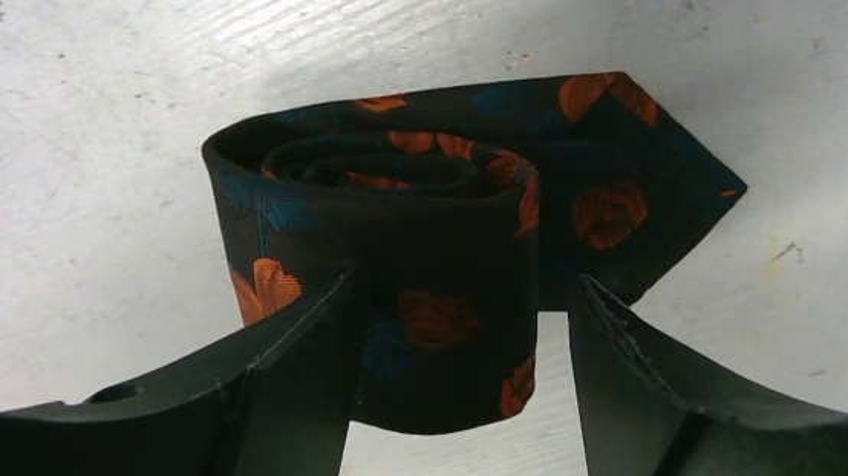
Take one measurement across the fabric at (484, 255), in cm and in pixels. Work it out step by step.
Actual span ≈ 14.2 cm
Edge pixels: (235, 286), (711, 227)
Apparent span = √((711 - 235)² + (286 - 227)²) = 480 px
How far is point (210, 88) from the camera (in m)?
0.19
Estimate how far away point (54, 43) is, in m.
0.19
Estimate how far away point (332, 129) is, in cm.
18.4
